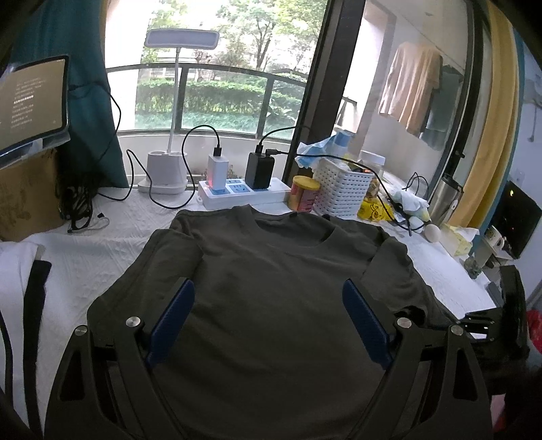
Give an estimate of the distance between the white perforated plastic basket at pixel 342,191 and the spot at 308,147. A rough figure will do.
around 121 mm
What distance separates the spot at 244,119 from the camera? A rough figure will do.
around 1744 mm
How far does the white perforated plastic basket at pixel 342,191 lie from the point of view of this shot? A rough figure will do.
around 376 mm
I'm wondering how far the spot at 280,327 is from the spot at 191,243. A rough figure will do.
around 145 mm
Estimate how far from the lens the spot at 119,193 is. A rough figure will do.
around 327 mm
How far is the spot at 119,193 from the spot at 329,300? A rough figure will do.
around 406 mm
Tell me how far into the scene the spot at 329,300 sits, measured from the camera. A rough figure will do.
around 246 mm
